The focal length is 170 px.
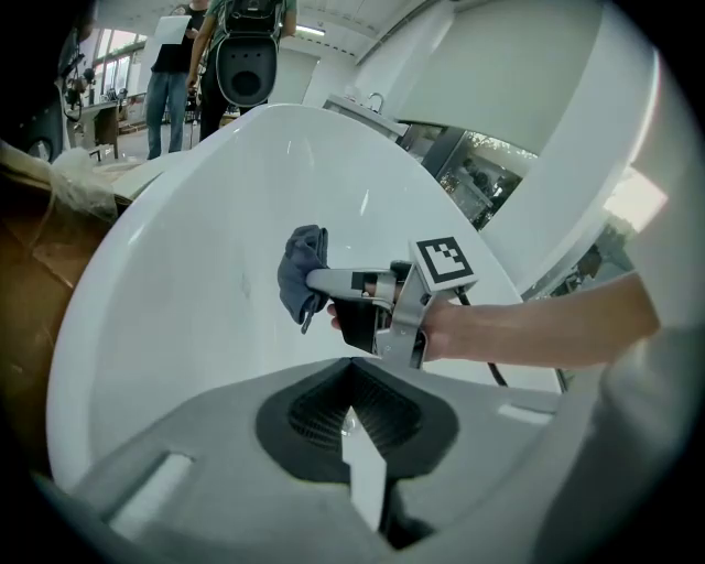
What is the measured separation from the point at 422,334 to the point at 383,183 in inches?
27.56

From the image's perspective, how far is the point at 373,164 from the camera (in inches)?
25.68

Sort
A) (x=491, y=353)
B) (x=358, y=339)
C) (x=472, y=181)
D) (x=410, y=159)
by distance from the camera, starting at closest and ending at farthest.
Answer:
(x=491, y=353), (x=358, y=339), (x=410, y=159), (x=472, y=181)

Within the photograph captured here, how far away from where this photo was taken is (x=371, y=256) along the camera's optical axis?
2.383 ft

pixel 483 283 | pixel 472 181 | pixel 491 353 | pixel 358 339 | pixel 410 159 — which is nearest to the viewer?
pixel 491 353

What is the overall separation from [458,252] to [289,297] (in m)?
0.204

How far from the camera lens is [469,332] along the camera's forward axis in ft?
0.476

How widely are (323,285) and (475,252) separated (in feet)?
1.436

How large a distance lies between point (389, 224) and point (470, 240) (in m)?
0.338

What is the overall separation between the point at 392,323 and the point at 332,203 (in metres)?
0.665

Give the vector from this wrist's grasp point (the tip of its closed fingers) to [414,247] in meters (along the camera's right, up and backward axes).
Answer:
(0.058, 0.089, -0.056)

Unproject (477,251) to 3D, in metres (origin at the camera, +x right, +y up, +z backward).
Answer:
(0.348, 0.082, -0.394)

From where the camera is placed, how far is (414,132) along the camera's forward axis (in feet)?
4.283

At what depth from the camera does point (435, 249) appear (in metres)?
0.164

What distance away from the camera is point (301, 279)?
20.5 centimetres

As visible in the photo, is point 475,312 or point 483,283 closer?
point 475,312

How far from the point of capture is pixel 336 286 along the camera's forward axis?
0.600 feet

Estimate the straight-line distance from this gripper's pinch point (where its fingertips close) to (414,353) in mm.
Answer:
76

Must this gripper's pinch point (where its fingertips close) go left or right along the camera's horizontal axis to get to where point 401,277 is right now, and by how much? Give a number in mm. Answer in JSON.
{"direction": "right", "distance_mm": 46}

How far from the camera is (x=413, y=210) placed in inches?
23.70

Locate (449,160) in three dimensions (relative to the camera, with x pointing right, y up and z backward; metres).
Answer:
(0.669, 0.825, -0.889)

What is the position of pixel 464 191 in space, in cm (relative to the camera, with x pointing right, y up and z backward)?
(104.2, 83.5, -125.9)

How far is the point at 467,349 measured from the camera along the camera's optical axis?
0.146m

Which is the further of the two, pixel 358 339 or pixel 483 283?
pixel 483 283

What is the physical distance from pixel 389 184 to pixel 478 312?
2.239 feet

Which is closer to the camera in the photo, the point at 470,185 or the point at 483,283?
the point at 483,283
